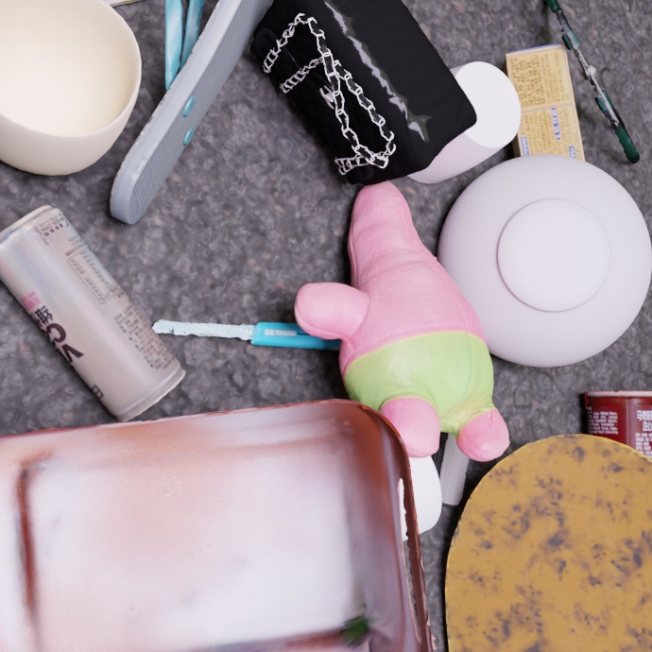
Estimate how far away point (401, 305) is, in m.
0.586
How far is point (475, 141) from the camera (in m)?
0.663
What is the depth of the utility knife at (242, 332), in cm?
63.0
